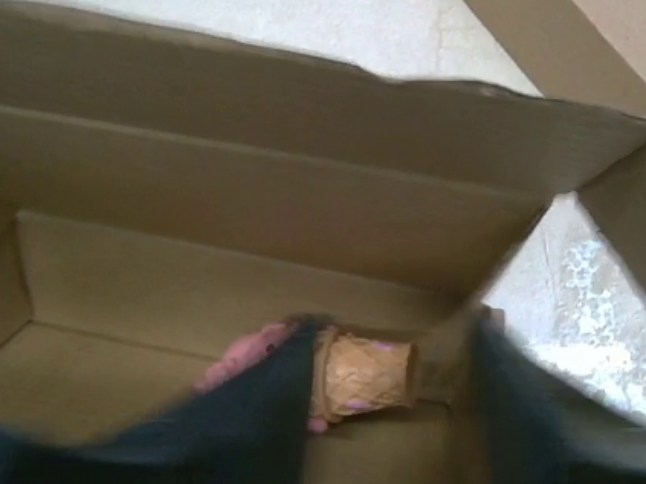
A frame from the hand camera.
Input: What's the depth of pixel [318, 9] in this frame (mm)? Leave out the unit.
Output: 291
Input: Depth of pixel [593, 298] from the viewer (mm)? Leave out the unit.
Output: 239
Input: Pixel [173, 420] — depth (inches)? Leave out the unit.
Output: 3
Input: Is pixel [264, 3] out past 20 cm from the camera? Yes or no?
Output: yes
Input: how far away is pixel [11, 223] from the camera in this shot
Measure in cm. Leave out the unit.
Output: 21
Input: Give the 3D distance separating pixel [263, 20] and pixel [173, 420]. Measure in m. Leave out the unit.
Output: 0.24
